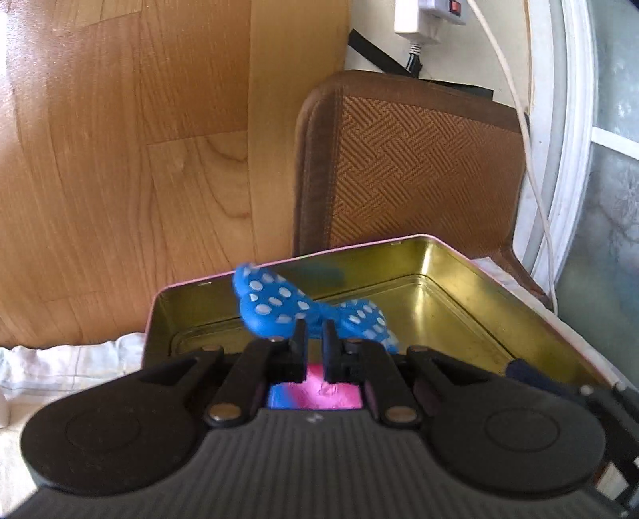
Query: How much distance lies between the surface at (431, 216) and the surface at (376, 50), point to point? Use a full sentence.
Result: The segment joining the surface at (431, 216) and the surface at (376, 50) has a length of 199 millimeters.
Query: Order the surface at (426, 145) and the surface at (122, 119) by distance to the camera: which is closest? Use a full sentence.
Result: In the depth comparison of the surface at (426, 145) and the surface at (122, 119), the closer one is the surface at (122, 119).
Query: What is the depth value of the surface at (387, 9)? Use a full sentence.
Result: The distance from the camera to the surface at (387, 9) is 216 millimeters.
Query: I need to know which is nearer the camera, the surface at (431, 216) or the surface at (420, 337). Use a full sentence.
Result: Comparing the surface at (431, 216) and the surface at (420, 337), the smaller distance from the camera belongs to the surface at (420, 337).
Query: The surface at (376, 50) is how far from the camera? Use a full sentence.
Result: In camera coordinates, the surface at (376, 50) has a depth of 239 millimeters.
